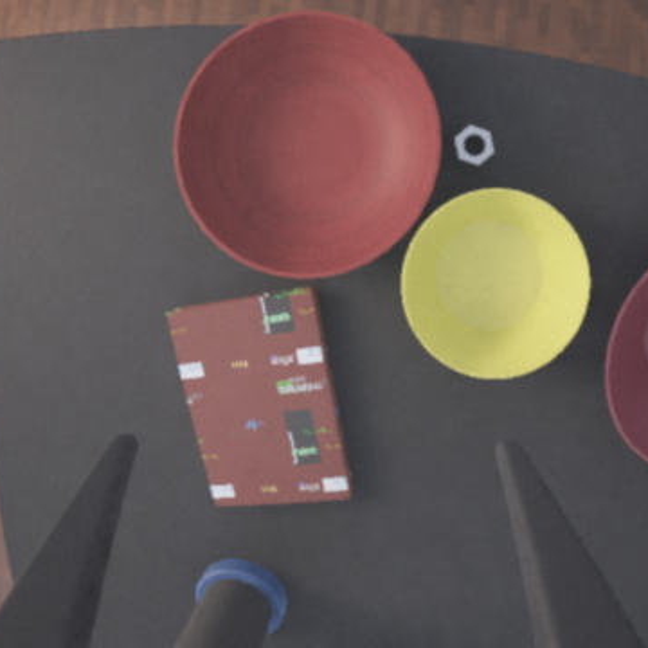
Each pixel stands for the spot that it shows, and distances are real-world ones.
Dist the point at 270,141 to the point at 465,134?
14.7 cm
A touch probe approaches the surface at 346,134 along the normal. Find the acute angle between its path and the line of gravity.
0 deg
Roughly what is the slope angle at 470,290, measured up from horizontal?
0 deg
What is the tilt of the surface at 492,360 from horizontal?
65 deg
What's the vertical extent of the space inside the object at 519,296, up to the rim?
4.6 cm
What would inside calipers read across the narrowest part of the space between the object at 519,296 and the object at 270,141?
0.6 cm
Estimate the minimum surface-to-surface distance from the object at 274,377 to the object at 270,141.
2.5 cm
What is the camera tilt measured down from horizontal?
74 deg
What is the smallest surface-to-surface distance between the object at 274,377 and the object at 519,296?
7.7 cm
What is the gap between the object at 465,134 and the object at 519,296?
3.1 cm
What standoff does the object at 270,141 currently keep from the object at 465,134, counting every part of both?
2.6 cm
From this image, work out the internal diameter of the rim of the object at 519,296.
12.8 cm
